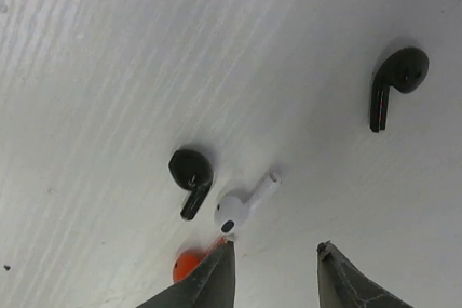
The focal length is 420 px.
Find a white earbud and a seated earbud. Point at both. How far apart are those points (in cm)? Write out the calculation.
White earbud: at (232, 212), depth ≈ 17.1 cm
Seated earbud: at (403, 71), depth ≈ 14.3 cm
Offset in the image plane ≈ 7.8 cm
Depth offset = 17.1 - 14.3 = 2.8 cm
Total distance = sqrt(offset in the image plane^2 + depth offset^2) = sqrt(7.8^2 + 2.8^2) = 8.3 cm
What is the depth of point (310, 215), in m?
0.185
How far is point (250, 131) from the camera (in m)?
0.160
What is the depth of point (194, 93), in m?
0.149
